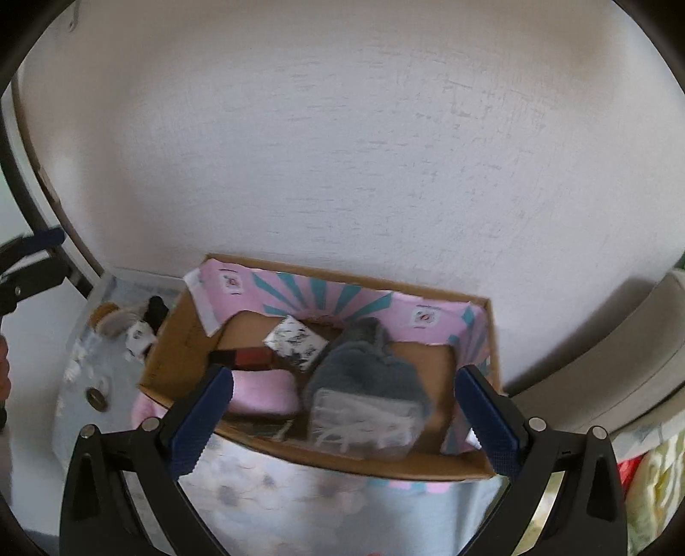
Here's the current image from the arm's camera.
### farther from camera: point (558, 354) or the pale wall at (364, 141)? Tell me briefly.
point (558, 354)

### camera to the red lipstick at (244, 357) distance pls
Tell me briefly.
25.8 centimetres.

### camera to point (478, 486) distance pls
Tell me briefly.
Around 17.9 centimetres.

### Say which is nearer to the lens: the patterned packet at (298, 342) or the grey knitted hat at (364, 368). Tell me briefly.
The closer one is the grey knitted hat.

